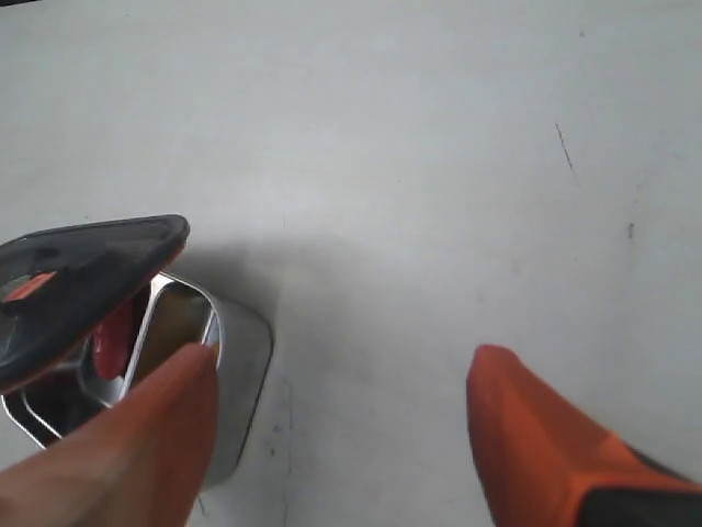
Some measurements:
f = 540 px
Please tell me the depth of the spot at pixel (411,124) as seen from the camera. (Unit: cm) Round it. The spot at pixel (411,124) has a depth from the camera of 35 centimeters.
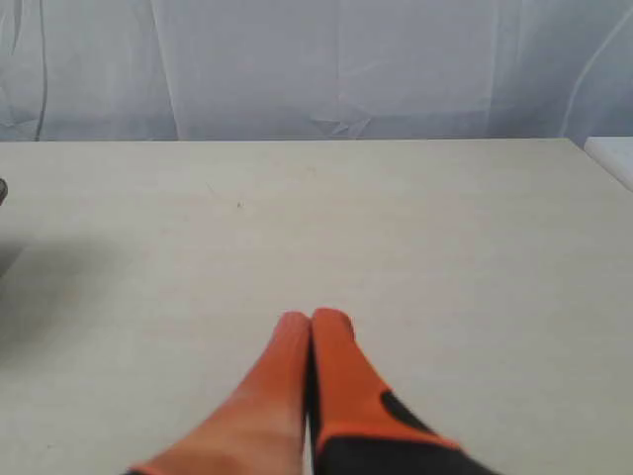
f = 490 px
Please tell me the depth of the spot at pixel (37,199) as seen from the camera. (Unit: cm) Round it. The spot at pixel (37,199) has a depth from the camera of 55 centimeters.
